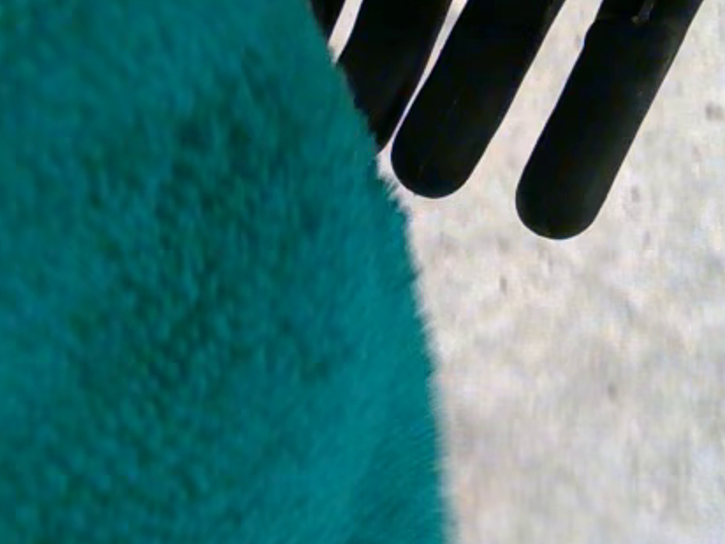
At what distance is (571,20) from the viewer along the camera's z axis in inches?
19.74

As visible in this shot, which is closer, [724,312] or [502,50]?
[502,50]

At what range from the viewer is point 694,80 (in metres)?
0.478

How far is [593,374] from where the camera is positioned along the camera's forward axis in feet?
1.540

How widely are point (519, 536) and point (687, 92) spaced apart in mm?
322

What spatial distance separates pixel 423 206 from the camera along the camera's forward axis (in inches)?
20.01

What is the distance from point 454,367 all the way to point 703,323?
0.539 ft

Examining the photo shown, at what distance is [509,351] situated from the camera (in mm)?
483

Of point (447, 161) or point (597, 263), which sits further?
point (597, 263)

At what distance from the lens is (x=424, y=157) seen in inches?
5.24

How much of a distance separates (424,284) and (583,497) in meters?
0.173

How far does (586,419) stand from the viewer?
0.467 meters

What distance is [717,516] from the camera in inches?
17.50

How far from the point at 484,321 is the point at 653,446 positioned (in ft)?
0.433

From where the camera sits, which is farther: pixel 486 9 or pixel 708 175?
pixel 708 175

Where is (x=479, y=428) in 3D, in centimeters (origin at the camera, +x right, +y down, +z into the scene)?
(7.9, 10.5, 48.1)

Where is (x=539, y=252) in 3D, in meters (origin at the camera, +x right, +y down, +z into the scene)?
(0.123, -0.014, 0.486)

